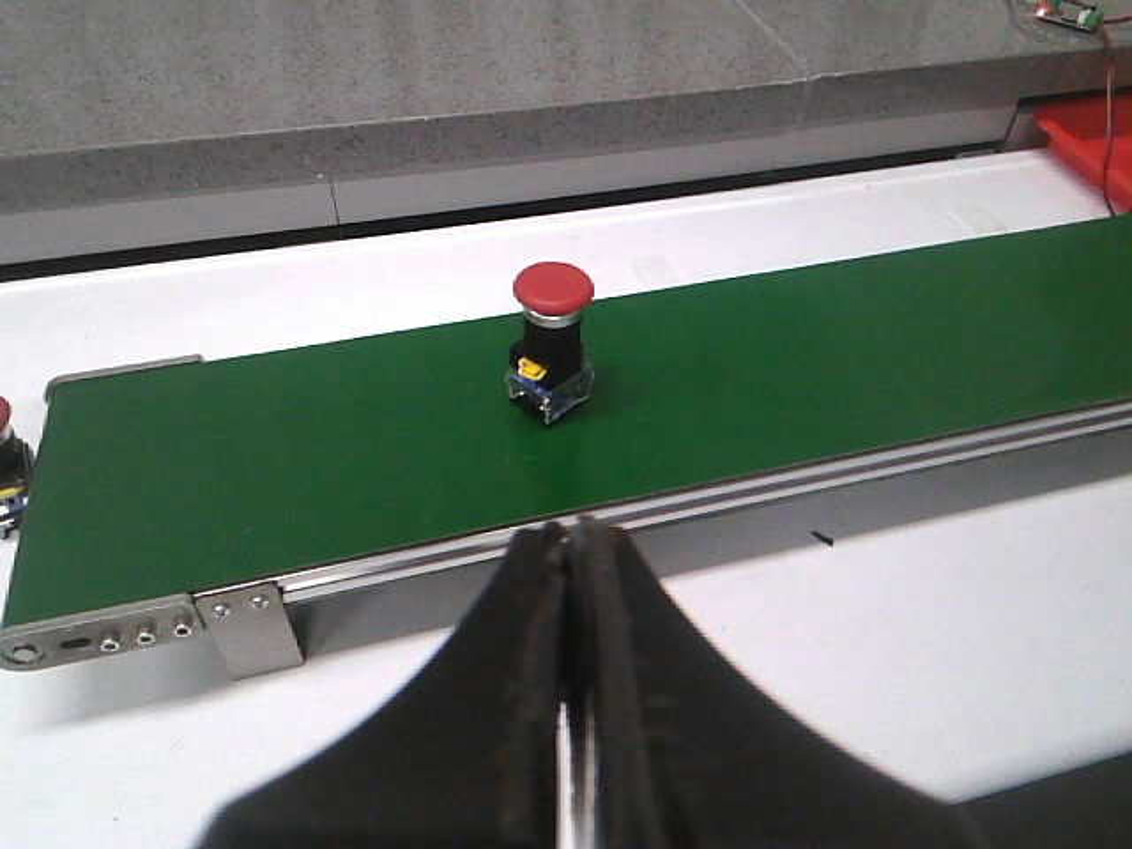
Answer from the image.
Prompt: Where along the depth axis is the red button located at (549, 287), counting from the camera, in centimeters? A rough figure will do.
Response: 40

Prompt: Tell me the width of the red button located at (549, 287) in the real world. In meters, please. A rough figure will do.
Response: 0.04

